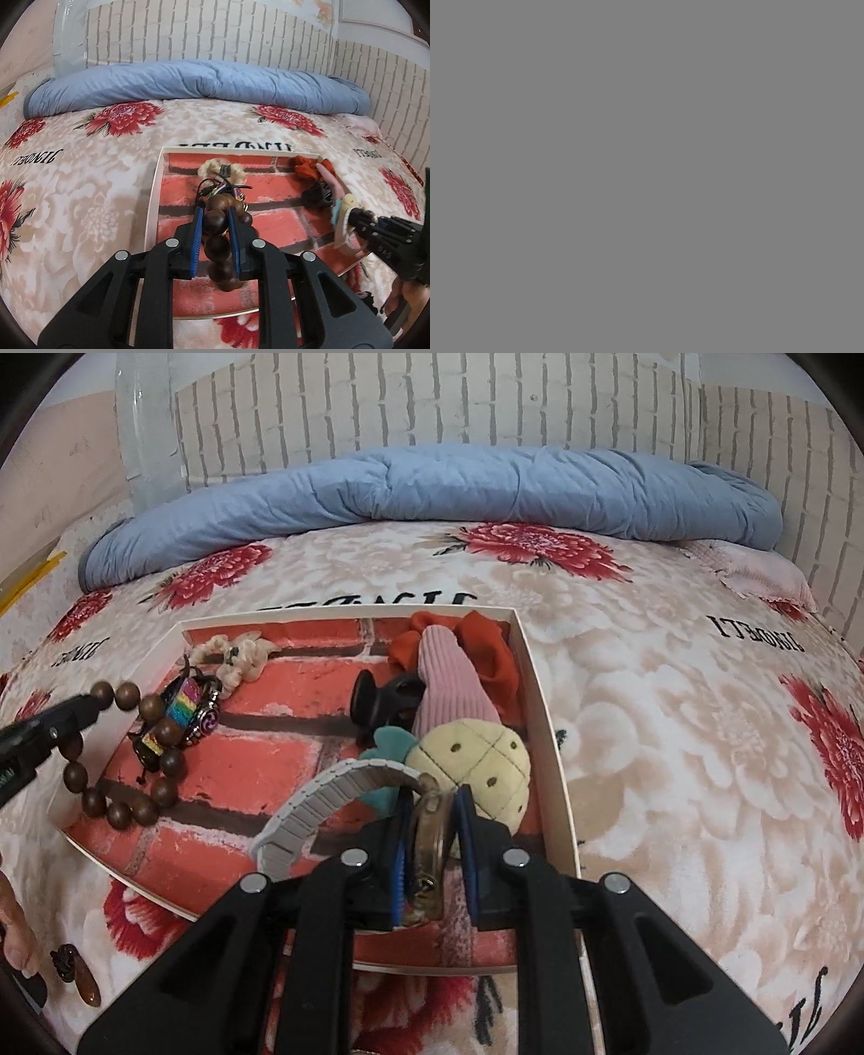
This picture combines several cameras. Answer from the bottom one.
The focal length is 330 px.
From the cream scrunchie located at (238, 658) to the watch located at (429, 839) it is 8.2 in.
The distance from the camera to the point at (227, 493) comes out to 21.2 in.
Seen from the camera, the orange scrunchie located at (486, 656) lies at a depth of 7.6 in.
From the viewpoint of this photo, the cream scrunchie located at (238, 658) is 8.7 in away.
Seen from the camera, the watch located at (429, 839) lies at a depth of 3.9 in.
